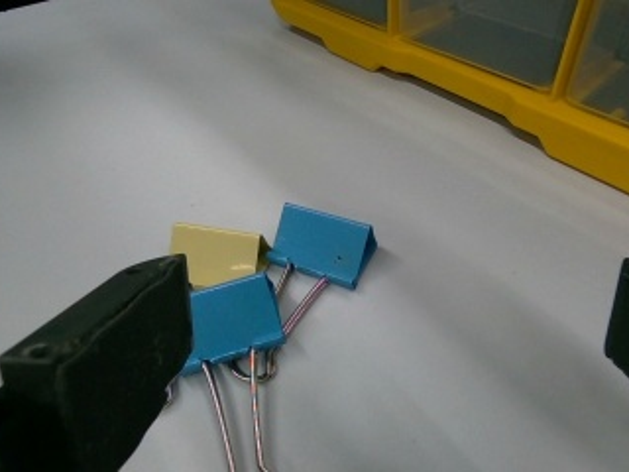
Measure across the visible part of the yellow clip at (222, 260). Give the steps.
Real size ≈ 4.0 cm
Opposite edges: (171, 253), (264, 266)
Size in the image = √((264 − 171)² + (266 − 253)²) = 94 px
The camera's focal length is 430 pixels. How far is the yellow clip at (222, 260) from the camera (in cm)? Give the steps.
Distance = focal length × real size ÷ size in the image = 430 × 4.0 ÷ 94 = 18.3 cm
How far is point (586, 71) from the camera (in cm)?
20.3
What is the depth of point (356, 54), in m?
0.309
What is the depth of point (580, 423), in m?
0.138
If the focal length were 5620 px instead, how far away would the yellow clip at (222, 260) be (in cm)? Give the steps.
Distance = focal length × real size ÷ size in the image = 5620 × 4.0 ÷ 94 = 239.1 cm
